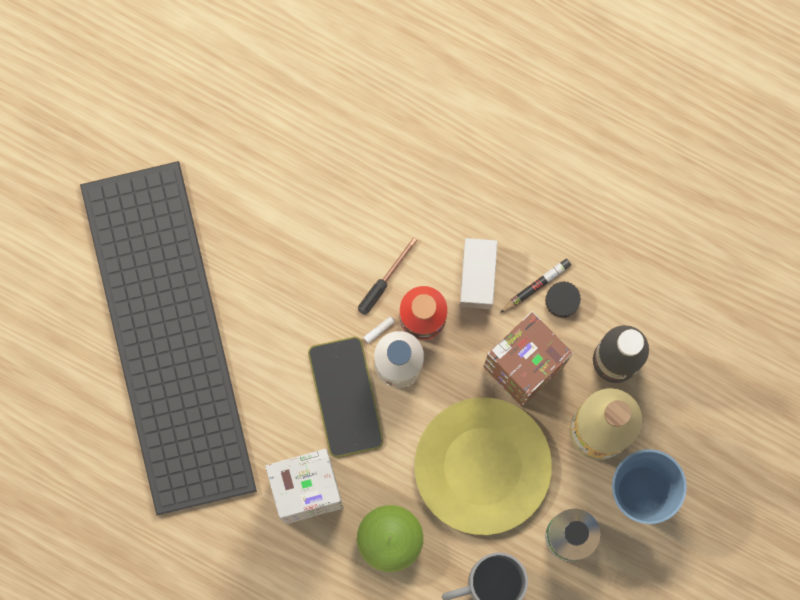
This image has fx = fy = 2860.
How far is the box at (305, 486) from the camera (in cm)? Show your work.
Actual size ≈ 7.7 cm
Opposite edges: (273, 495), (335, 478)
Size in the image = √((335 - 273)² + (495 - 478)²) = 64 px
Distance from the camera = focal length × actual size / size in the image = 2860 × 7.7 / 64 = 344.1 cm
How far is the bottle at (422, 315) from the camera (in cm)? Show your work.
Actual size ≈ 6.9 cm
Opposite edges: (421, 339), (425, 286)
Size in the image = √((425 - 421)² + (339 - 286)²) = 53 px
Distance from the camera = focal length × actual size / size in the image = 2860 × 6.9 / 53 = 372.3 cm
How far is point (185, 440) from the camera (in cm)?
360.7
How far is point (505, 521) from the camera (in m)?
3.60
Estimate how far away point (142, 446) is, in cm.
360.7
